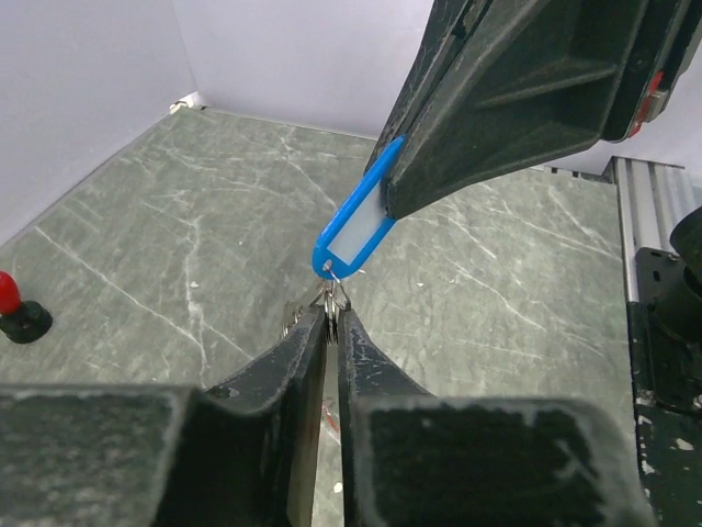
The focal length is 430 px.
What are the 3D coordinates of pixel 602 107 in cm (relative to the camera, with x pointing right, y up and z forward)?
(7.9, 5.0, 13.2)

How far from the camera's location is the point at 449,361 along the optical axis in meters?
0.41

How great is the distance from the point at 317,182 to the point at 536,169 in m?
0.33

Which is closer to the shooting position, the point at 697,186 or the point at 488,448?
the point at 488,448

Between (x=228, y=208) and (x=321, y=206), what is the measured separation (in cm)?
12.3

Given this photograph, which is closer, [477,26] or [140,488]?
[140,488]

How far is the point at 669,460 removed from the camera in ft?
1.13

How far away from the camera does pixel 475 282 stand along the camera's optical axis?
1.552ft

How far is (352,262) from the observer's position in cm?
13.4

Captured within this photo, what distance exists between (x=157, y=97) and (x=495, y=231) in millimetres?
594

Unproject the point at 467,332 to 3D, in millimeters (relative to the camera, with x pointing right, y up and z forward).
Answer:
(118, -66, 430)

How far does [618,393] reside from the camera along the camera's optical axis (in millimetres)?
383

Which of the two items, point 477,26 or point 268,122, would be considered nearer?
point 477,26

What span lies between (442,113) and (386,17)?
22.34 inches

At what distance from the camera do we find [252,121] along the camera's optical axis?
0.71 meters

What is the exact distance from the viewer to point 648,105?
0.433ft

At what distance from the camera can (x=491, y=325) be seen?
435 mm
